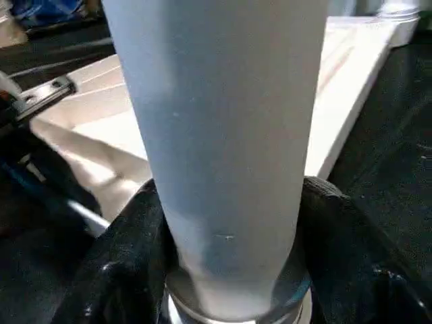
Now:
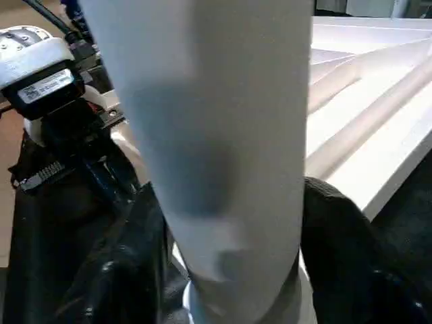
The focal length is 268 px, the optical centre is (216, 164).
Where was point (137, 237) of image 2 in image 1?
on the gripper
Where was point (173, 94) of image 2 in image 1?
moved
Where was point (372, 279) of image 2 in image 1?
on the gripper
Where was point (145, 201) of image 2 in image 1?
on the gripper
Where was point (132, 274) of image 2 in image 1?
on the gripper
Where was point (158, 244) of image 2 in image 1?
on the gripper
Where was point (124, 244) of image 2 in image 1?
on the gripper
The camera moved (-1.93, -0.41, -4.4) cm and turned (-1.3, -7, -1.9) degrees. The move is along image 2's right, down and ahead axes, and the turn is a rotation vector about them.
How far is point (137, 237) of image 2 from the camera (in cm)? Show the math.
In image 1: it moves with the camera, so can't triangulate
Estimated depth ≈ 6.6 cm
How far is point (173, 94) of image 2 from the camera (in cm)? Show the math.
In image 1: it moved, so can't triangulate
Estimated depth ≈ 4.3 cm
